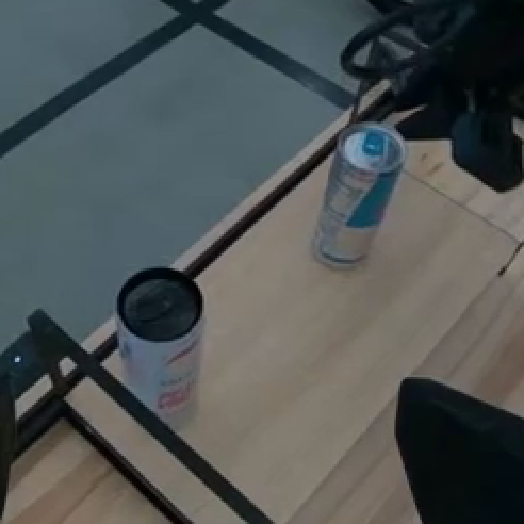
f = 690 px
<question>Find the true width of the canned beverage at pixel (373,150).
[1] 28 millimeters [2] 84 millimeters [3] 49 millimeters [4] 146 millimeters</question>
<answer>3</answer>
<question>Estimate the distance from the camera to the canned beverage at pixel (373,150).
[1] 2039 millimeters [2] 1303 millimeters [3] 532 millimeters [4] 833 millimeters</question>
<answer>3</answer>
